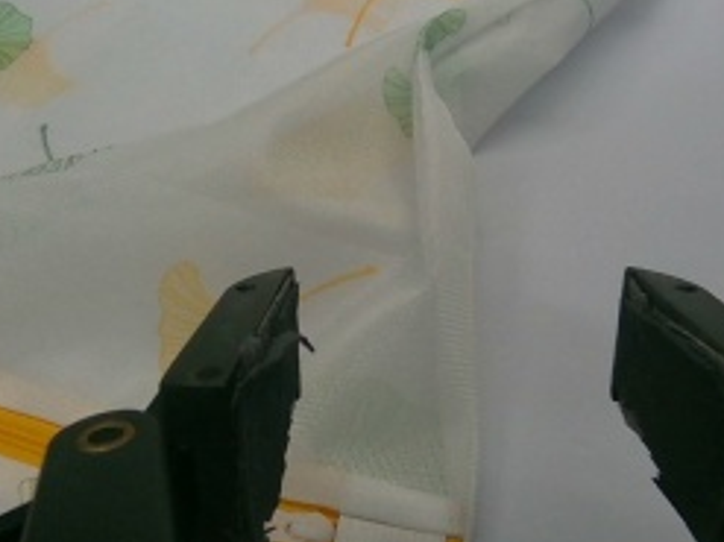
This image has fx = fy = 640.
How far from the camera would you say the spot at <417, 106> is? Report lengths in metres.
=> 0.193 m
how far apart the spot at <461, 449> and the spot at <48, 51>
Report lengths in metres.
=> 0.214 m
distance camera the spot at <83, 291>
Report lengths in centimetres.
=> 19.0 cm
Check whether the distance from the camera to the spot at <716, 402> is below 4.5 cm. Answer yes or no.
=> no
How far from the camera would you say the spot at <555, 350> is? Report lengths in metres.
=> 0.168 m
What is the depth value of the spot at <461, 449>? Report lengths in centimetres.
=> 15.6 cm
